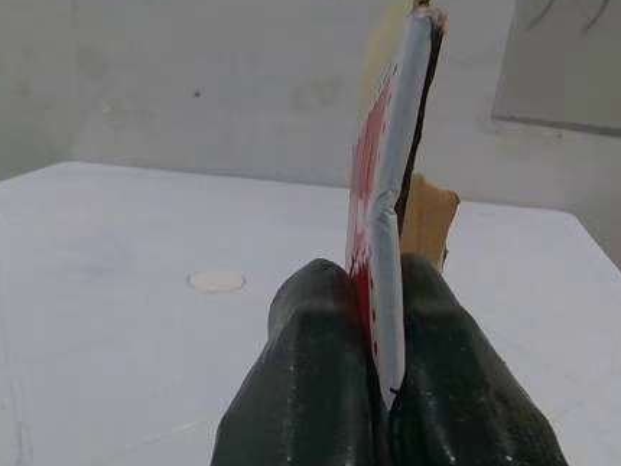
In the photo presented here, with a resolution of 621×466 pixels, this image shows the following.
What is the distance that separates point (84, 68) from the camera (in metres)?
0.875

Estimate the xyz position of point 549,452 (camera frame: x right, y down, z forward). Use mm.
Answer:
(25, 23, 59)

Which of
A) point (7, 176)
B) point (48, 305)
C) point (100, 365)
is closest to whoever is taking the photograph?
point (100, 365)

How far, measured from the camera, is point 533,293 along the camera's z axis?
527 mm

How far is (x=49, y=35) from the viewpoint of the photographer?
0.870m

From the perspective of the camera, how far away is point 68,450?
0.280 meters

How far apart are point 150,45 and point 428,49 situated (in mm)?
872

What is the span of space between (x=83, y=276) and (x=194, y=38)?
0.491 m

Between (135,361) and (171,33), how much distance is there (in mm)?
624

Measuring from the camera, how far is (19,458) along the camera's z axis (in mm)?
274

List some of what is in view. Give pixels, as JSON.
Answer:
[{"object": "wrapper", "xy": [389, 159]}]

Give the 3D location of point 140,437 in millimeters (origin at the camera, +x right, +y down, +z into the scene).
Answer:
(-87, 105, 294)

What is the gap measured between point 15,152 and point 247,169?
37.1cm

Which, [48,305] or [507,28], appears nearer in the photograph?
[48,305]

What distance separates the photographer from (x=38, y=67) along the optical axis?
0.881 m

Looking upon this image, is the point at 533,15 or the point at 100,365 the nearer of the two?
the point at 100,365

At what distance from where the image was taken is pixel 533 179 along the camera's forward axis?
2.678ft

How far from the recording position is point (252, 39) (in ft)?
2.780
